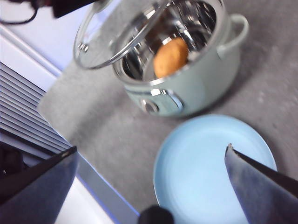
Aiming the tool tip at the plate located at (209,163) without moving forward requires 4.0 inches to the right and 5.8 inches down.
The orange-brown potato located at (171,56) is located 12.3 inches from the end effector's fingertips.
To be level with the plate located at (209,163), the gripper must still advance 7.7 inches.
